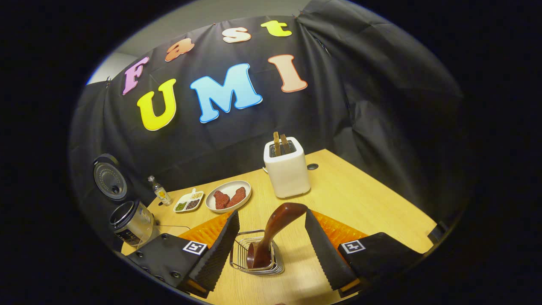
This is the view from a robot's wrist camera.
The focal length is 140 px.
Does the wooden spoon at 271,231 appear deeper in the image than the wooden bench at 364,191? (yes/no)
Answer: no
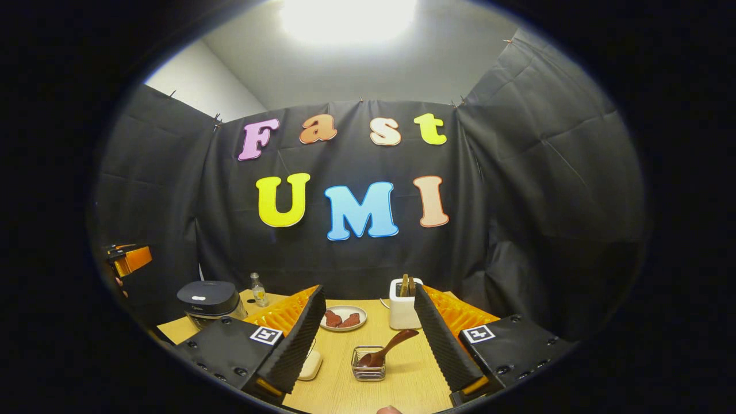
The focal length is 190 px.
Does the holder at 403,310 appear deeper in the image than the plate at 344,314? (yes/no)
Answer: no
